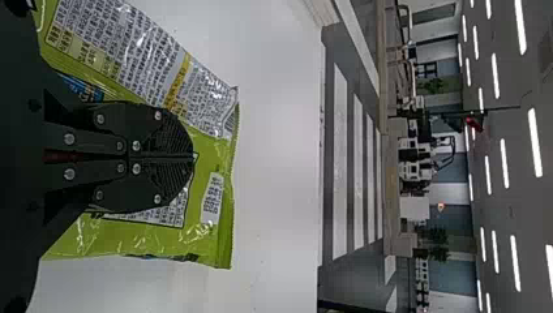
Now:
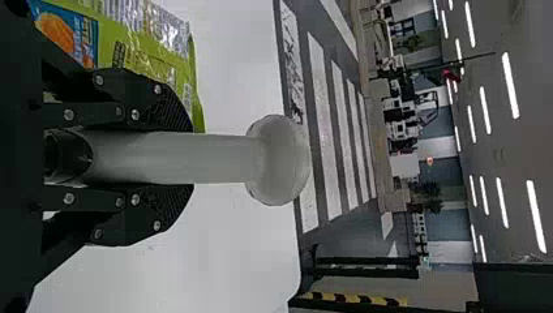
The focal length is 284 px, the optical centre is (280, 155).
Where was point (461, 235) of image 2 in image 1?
[465, 289]
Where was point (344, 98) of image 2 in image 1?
[362, 133]
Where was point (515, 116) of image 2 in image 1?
[538, 175]
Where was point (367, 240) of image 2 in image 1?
[369, 284]
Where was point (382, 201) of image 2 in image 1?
[388, 243]
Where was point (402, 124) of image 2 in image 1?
[416, 165]
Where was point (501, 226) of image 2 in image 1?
[512, 288]
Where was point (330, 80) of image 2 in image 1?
[351, 114]
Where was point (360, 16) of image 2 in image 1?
[386, 54]
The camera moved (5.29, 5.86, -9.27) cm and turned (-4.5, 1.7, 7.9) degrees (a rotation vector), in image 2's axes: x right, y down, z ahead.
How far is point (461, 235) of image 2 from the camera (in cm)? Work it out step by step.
Same point in image 1: (465, 289)
Lens distortion: small
Without the rotation = (465, 289) rotated by (4.5, -1.7, -7.9) degrees = (462, 236)
Disparity in x = 462 - 461 = 1 px, too small to triangulate
Estimated depth ~ 1304.4 cm
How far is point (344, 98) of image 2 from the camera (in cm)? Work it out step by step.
Same point in image 1: (362, 133)
Lens distortion: small
Without the rotation = (362, 133) rotated by (4.5, -1.7, -7.9) degrees = (348, 100)
Disparity in x = 348 - 344 = 4 px, too small to triangulate
Estimated depth ~ 468.4 cm
